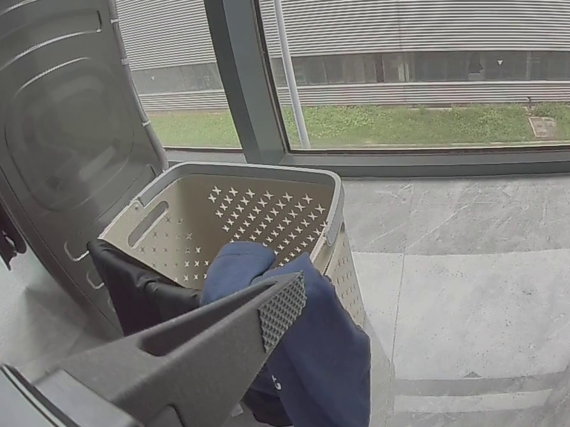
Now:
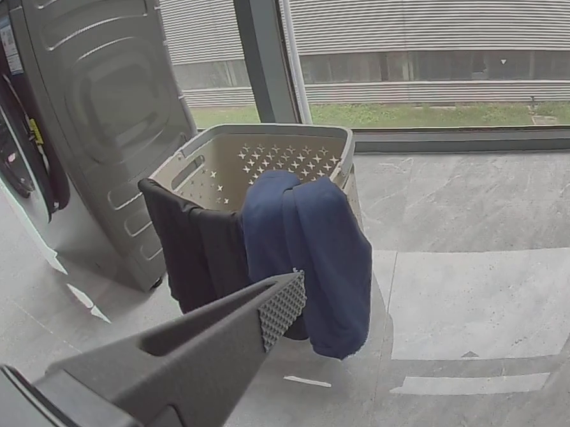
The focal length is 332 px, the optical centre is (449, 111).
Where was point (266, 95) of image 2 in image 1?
[243, 108]
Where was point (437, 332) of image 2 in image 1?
[448, 405]
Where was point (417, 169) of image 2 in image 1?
[418, 198]
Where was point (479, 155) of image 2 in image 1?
[487, 180]
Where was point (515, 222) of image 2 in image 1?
[532, 263]
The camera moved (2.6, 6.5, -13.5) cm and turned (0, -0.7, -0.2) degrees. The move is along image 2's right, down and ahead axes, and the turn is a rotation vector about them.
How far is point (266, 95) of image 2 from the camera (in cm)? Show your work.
Match in image 1: (243, 108)
Lens distortion: too large to triangulate
Depth ≈ 103.3 cm
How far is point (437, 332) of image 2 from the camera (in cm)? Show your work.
Match in image 1: (448, 405)
Lens distortion: too large to triangulate
Depth ≈ 59.4 cm
